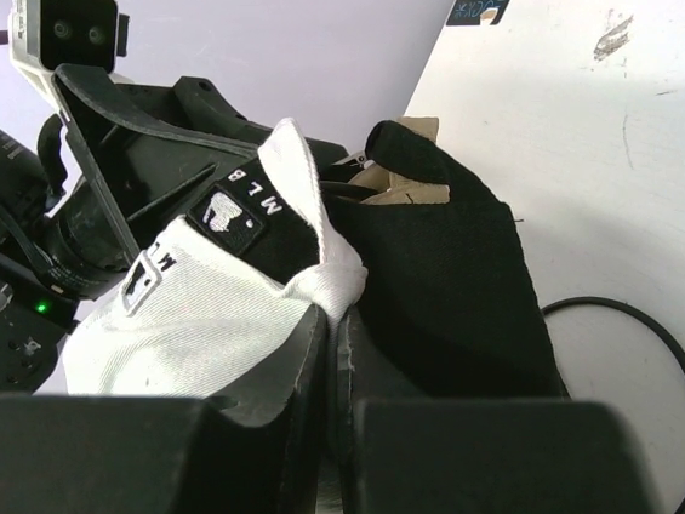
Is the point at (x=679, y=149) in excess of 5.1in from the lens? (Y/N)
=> Y.
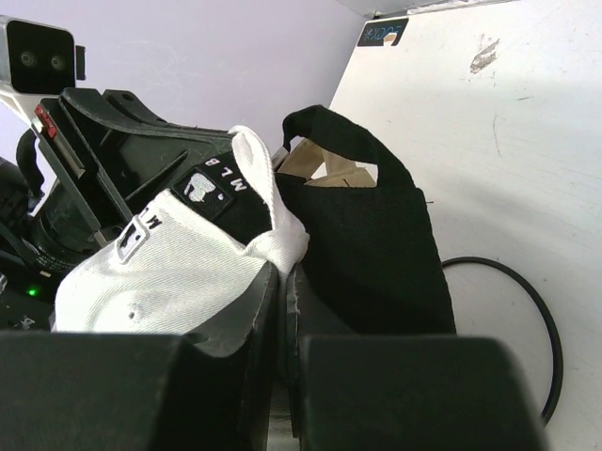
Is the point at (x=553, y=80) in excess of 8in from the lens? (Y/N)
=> Y.
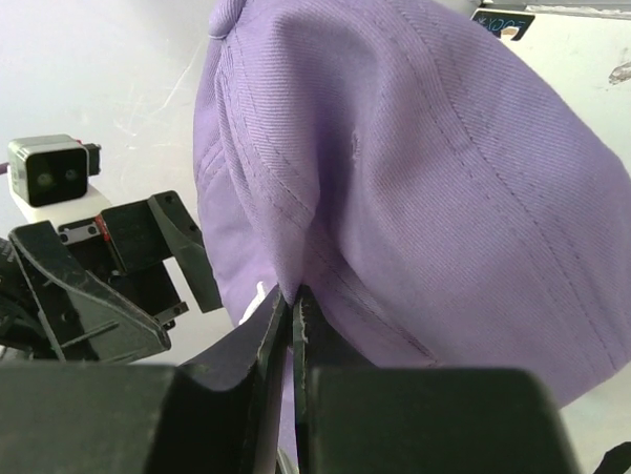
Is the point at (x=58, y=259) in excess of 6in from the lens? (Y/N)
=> Y.
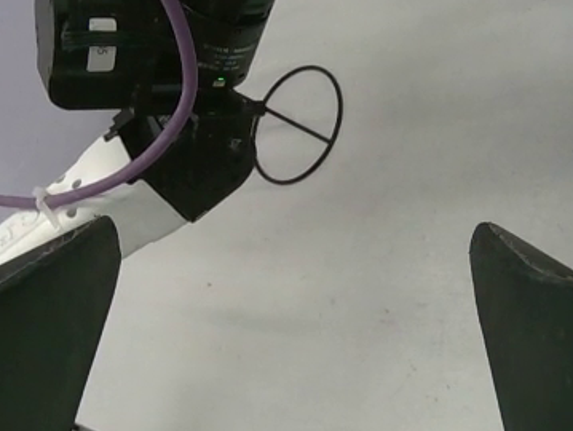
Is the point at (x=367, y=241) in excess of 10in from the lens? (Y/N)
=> Y.
